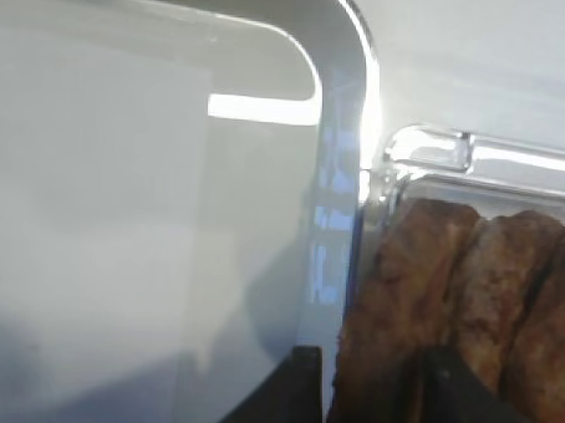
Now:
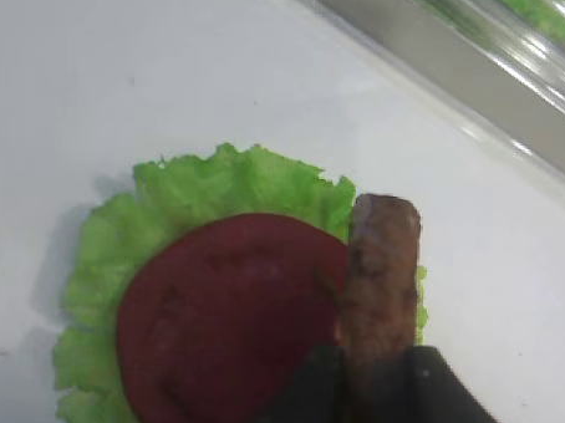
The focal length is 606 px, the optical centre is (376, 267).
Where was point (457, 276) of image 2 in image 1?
out of view
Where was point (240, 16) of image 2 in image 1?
out of view
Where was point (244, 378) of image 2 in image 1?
out of view
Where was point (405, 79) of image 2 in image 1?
out of view
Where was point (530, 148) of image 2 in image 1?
out of view
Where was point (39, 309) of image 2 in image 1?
out of view
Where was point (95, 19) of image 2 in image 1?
out of view
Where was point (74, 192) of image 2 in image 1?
out of view
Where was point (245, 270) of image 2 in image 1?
out of view
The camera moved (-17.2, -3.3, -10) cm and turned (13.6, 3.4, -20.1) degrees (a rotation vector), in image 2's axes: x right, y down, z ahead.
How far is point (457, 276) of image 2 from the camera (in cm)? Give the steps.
Same point in image 1: out of view, so can't triangulate
Depth by eye ~ 24.7 cm
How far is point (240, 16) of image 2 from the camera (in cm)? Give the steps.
Same point in image 1: out of view, so can't triangulate
Depth by eye ~ 22.4 cm
